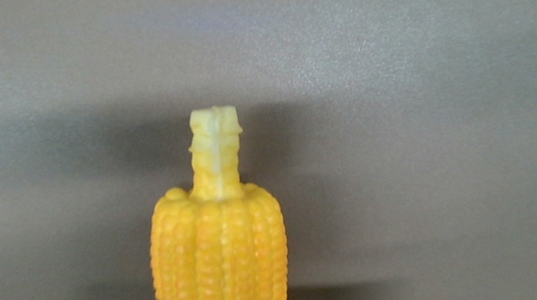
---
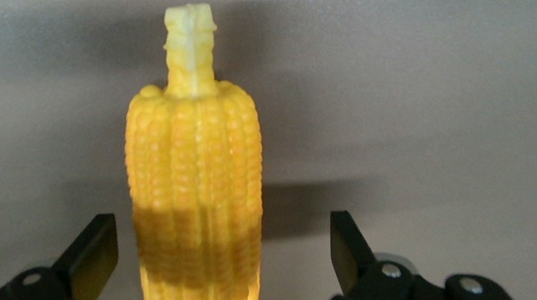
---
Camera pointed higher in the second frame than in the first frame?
no
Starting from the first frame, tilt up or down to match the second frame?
down
